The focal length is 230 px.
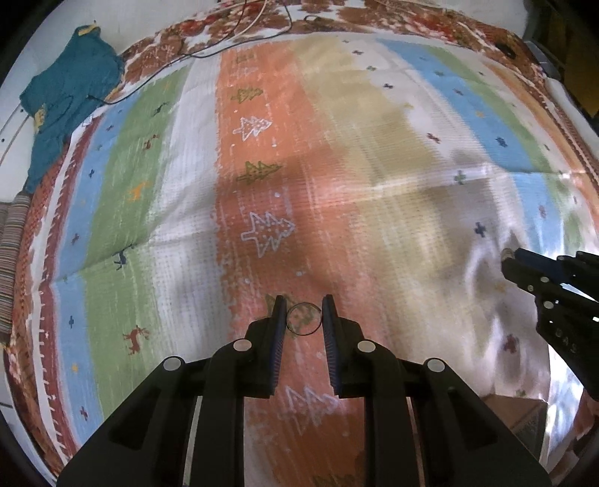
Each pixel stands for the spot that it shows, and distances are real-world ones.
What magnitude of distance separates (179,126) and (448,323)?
35.8cm

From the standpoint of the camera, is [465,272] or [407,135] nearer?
[465,272]

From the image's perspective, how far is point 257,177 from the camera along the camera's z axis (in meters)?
0.197

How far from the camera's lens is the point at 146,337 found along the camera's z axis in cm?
15.0

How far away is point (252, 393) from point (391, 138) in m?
0.238

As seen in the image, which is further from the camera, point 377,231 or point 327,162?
point 327,162

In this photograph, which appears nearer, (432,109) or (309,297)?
(309,297)

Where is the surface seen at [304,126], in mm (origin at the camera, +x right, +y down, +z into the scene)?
(1, -127, 219)

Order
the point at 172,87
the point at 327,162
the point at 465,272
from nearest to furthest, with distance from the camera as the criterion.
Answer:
the point at 465,272 < the point at 327,162 < the point at 172,87

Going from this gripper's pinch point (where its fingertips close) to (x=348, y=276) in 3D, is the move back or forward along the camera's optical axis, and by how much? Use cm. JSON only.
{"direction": "forward", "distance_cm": 3.5}

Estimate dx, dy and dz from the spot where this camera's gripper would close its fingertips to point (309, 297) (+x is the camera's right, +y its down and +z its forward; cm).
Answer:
(0.4, 0.1, 3.0)

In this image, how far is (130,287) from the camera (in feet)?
0.538

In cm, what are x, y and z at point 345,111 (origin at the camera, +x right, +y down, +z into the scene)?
(4.7, -15.3, 22.5)

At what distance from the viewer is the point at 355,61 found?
26.8 centimetres

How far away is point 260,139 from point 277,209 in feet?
0.293

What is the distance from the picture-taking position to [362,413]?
0.423 feet

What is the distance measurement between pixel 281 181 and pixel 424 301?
0.498ft

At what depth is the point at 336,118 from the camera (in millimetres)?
220

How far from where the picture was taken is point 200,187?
197mm

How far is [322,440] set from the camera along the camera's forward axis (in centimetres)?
12.0

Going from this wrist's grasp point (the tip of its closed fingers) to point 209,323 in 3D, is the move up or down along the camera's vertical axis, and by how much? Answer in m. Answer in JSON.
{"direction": "down", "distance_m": 0.021}

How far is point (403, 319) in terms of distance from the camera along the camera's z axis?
0.499 ft

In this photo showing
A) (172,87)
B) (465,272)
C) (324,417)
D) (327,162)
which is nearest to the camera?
(324,417)

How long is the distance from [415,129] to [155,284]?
299mm

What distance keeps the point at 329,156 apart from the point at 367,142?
0.044m

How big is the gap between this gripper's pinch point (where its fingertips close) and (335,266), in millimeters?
49

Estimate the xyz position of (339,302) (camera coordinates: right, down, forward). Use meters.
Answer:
(0.026, 0.039, 0.159)
